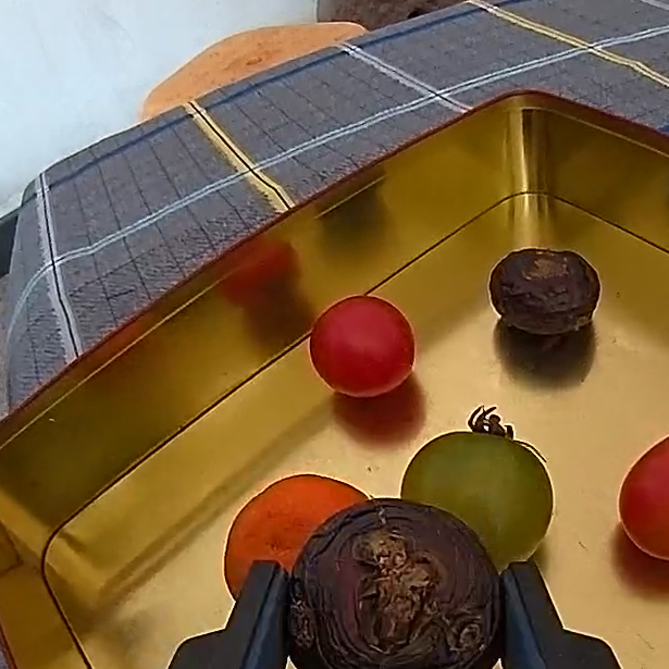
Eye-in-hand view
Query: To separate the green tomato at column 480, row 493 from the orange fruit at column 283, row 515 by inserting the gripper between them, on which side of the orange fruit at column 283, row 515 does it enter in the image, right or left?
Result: right
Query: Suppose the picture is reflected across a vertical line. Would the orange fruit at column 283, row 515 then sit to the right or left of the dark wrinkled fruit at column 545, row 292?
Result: right
